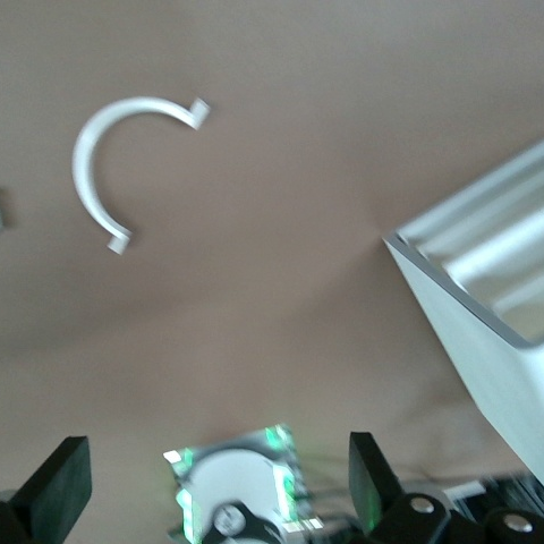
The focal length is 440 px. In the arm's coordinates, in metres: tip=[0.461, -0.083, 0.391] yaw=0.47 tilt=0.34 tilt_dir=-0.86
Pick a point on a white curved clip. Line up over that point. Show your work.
White curved clip: at (116, 112)
Going straight down, the gripper lands at: (211, 195)
Error right in the image ≈ -0.098 m
Error up in the image ≈ 0.097 m
Image right, in the arm's axes = (cos(yaw), sin(yaw)) = (cos(0.47), sin(0.47)) = (0.892, 0.453)
Image up, in the arm's axes = (-sin(yaw), cos(yaw)) = (-0.453, 0.892)
Move = error right × image right + error up × image up = -0.098 × (0.892, 0.453) + 0.097 × (-0.453, 0.892) = (-0.131, 0.042) m
New position = tip + move = (0.461, -0.083) + (-0.131, 0.042) = (0.330, -0.041) m
Length of the move = √((-0.131)² + 0.042²) = 0.138 m
Lined up to begin with (within 0.02 m)? 0.138 ≥ 0.02, so no
